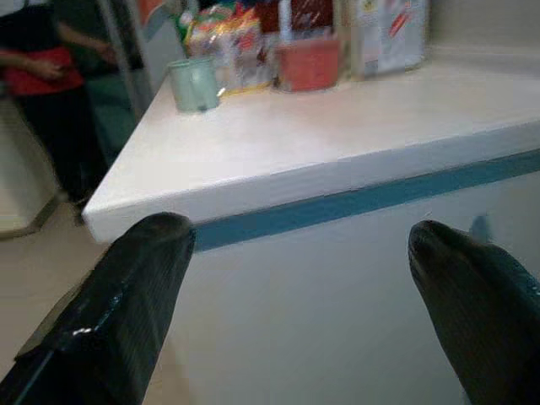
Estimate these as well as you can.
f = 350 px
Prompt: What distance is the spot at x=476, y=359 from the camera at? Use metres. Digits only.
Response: 0.071

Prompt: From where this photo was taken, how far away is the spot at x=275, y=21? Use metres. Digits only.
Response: 0.607

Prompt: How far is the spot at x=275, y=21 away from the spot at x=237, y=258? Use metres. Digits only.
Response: 0.476

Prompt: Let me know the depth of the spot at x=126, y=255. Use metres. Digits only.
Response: 0.071

